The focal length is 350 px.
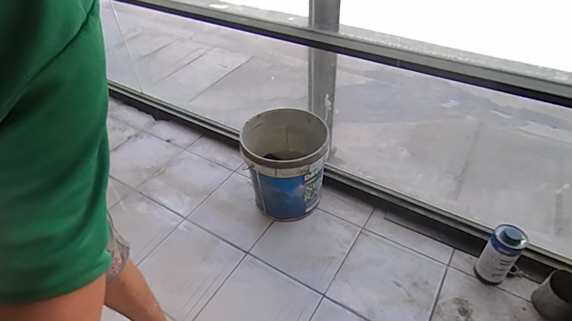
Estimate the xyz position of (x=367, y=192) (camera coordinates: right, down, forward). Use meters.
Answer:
(0.325, 0.127, 1.406)

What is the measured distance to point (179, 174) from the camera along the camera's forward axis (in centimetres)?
166.9

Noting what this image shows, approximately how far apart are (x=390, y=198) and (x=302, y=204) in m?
0.346

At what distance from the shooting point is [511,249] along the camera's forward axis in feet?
3.280

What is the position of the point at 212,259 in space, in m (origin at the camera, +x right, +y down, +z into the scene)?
(-0.261, 0.352, 1.255)

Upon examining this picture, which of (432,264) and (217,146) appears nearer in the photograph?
(432,264)

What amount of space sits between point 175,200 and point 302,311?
0.767 metres

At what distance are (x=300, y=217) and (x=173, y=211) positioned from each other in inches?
20.33

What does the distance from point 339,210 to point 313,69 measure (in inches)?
21.88

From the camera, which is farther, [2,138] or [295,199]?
[295,199]

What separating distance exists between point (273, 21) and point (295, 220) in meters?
0.737

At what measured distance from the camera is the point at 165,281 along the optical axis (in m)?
1.174

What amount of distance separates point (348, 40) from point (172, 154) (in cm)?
105.4

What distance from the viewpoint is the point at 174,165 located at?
5.605 feet

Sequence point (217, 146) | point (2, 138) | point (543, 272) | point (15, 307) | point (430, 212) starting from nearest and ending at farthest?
point (2, 138)
point (15, 307)
point (543, 272)
point (430, 212)
point (217, 146)

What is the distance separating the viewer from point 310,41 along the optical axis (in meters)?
1.150

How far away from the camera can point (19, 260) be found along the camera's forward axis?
0.252 meters

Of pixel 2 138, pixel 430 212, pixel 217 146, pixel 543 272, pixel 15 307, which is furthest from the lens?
pixel 217 146

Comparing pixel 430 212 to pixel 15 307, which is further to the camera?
pixel 430 212

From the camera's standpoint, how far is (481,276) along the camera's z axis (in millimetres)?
1117

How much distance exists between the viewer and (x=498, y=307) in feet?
3.472

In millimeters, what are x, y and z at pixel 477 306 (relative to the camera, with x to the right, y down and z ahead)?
(573, 438, 1060)

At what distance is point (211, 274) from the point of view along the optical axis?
3.984 ft
